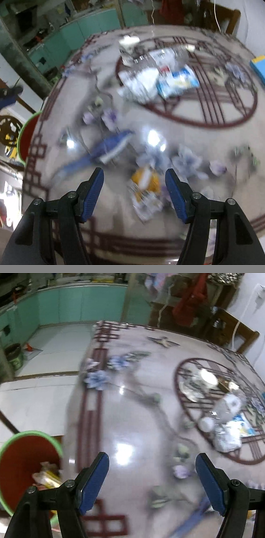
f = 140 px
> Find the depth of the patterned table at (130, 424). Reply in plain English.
274 mm, roughly.
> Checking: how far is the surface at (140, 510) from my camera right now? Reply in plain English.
Approximately 181 mm.
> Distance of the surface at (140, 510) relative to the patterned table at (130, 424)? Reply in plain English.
That's roughly 157 mm.
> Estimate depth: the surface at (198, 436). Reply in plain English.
The surface at (198, 436) sits about 280 mm away.
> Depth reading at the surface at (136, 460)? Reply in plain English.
It's roughly 234 mm from the lens.
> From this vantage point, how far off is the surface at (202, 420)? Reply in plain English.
Approximately 279 mm.
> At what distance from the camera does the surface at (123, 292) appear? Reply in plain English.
I'd say 1749 mm.
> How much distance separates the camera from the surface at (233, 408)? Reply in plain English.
It's about 283 mm away.
